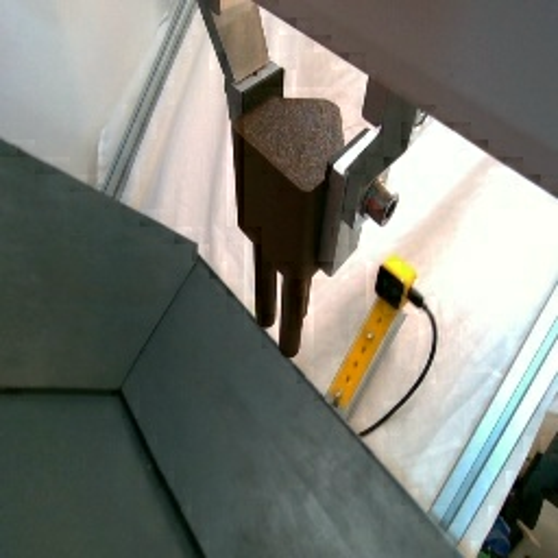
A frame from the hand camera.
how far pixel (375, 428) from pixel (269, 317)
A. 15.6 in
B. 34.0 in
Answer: A
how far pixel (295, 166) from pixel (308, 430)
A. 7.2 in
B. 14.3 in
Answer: B
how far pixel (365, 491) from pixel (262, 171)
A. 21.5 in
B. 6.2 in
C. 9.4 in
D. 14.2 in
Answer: D
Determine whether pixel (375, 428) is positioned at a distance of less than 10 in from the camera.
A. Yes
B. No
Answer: B
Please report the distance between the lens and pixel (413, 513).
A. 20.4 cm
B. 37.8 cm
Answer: B
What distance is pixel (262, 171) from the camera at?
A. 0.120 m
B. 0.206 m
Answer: A
